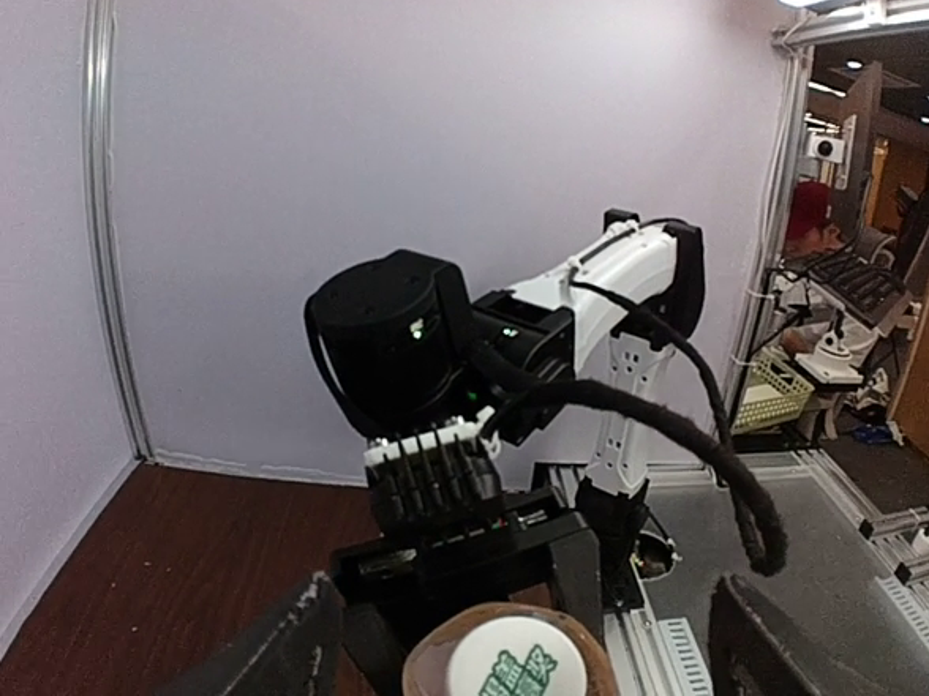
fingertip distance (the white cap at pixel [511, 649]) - 1.1 cm
